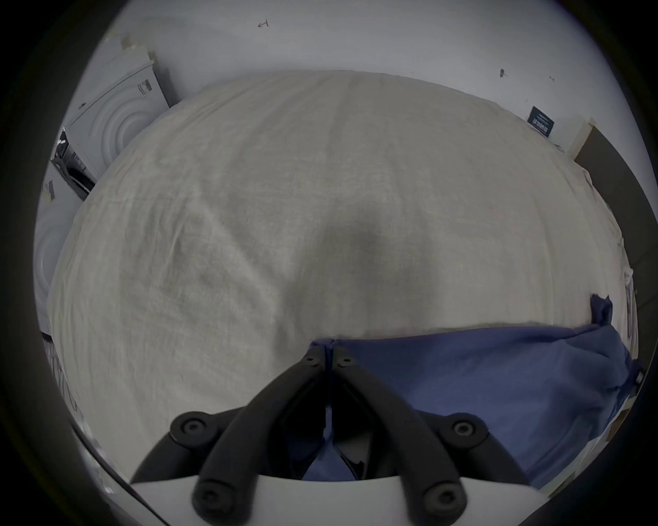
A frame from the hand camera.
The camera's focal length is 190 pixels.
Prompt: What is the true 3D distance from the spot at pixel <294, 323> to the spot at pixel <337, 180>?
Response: 123 mm.

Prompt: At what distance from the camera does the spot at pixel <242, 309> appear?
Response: 120 mm.

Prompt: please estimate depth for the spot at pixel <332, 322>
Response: 115 mm.

